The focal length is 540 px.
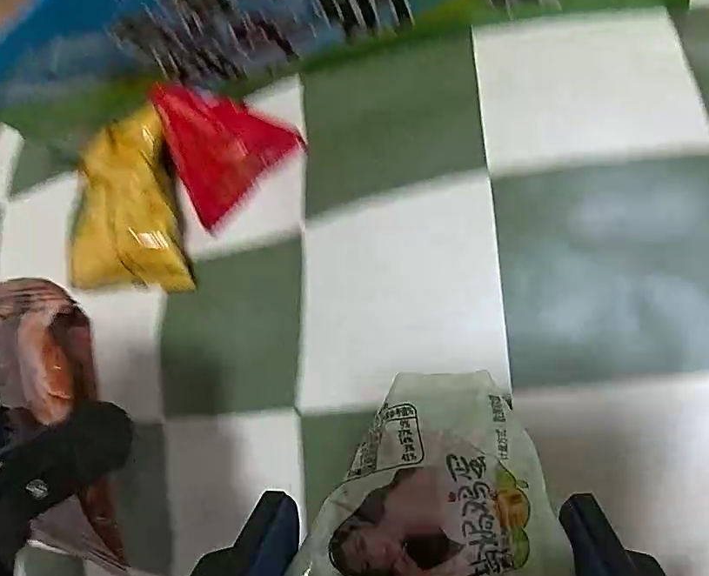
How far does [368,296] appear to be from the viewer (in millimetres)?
203

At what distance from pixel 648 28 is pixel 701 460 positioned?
0.171 m

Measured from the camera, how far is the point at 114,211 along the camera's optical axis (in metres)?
0.259

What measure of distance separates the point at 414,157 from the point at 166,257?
0.123 m

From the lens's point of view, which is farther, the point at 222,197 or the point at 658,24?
the point at 222,197

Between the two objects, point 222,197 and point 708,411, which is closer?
point 708,411

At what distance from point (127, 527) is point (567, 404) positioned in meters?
0.211

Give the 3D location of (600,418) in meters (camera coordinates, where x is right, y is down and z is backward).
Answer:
(0.079, 0.041, -0.158)

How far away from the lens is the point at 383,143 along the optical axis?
0.217 meters

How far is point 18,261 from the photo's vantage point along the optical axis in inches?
11.97

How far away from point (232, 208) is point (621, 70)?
0.581 ft

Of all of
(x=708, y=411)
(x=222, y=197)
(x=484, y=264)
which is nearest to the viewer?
(x=708, y=411)

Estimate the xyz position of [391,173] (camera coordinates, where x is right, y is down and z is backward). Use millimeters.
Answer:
(14, -46, -212)

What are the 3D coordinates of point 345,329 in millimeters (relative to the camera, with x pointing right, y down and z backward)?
(-3, 16, -204)

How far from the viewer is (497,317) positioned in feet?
0.596

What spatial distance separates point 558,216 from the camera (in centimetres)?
18.0

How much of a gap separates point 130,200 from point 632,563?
258 millimetres

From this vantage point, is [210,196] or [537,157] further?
[210,196]

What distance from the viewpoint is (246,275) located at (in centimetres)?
23.1

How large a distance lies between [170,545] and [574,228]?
0.217 m

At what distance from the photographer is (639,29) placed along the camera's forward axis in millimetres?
183

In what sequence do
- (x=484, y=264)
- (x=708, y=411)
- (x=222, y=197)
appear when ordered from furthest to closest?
1. (x=222, y=197)
2. (x=484, y=264)
3. (x=708, y=411)

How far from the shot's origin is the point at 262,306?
0.732 feet
